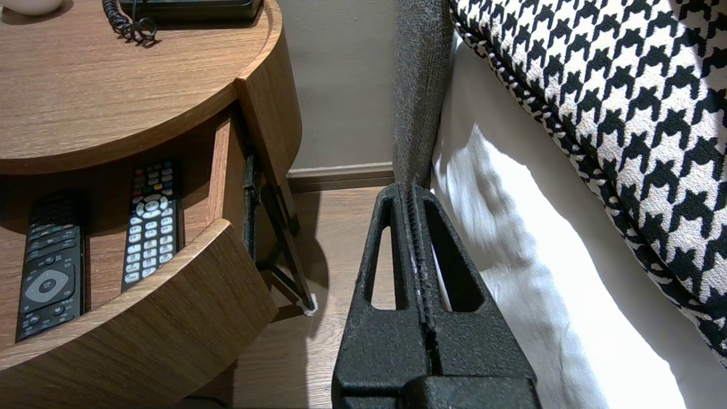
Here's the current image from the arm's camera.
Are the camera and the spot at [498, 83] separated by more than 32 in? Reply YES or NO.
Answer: NO
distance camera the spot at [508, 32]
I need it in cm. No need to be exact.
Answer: About 29 cm.
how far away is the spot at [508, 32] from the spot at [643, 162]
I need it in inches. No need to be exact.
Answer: Straight line: 6 in.
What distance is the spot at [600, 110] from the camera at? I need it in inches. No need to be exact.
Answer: Maybe 9 in.
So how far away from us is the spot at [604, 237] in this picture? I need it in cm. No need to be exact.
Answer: About 24 cm from the camera.
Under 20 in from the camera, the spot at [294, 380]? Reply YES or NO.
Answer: NO
